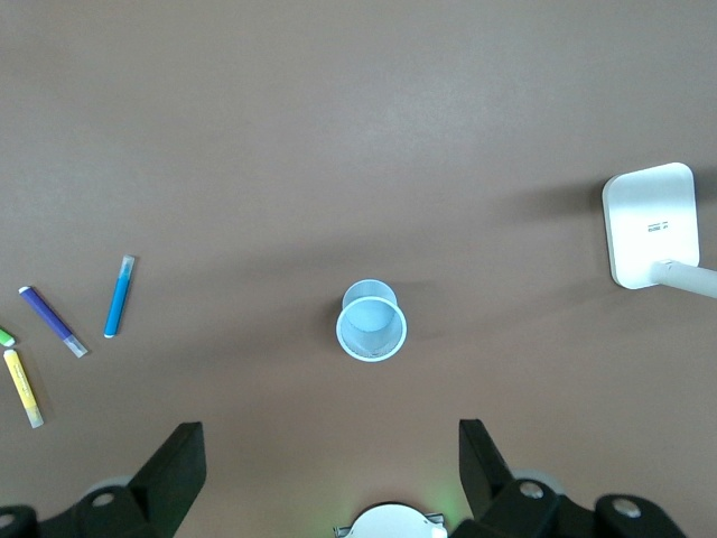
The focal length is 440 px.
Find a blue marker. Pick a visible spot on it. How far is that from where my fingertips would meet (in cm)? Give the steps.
Where the fingertips would meet: pixel (332, 428), depth ≈ 16.4 cm
Blue marker: pixel (128, 262), depth ≈ 63.9 cm
Forward = object depth − fingertip depth = 63.9 − 16.4 = 47.5 cm
Right of the fingertips ≈ -33.4 cm
Down from the fingertips ≈ -7.2 cm
Total distance = √(forward² + right² + down²) = √(47.5² + (-33.4)² + (-7.2)²) = 58.5 cm
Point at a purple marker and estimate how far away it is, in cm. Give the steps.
Pixel: (28, 294)
Opposite edges: (22, 286), (83, 354)
Size in the image = √((83 − 22)² + (354 − 286)²) = 91 px
Real size ≈ 13.2 cm
Distance = focal length × real size ÷ size in the image = 440 × 13.2 ÷ 91 = 63.8 cm
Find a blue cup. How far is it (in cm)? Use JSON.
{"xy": [372, 327], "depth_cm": 64.9}
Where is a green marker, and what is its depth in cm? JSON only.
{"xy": [6, 339], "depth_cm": 65.9}
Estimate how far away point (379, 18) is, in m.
0.573
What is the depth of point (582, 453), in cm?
71.0
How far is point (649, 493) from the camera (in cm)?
72.6
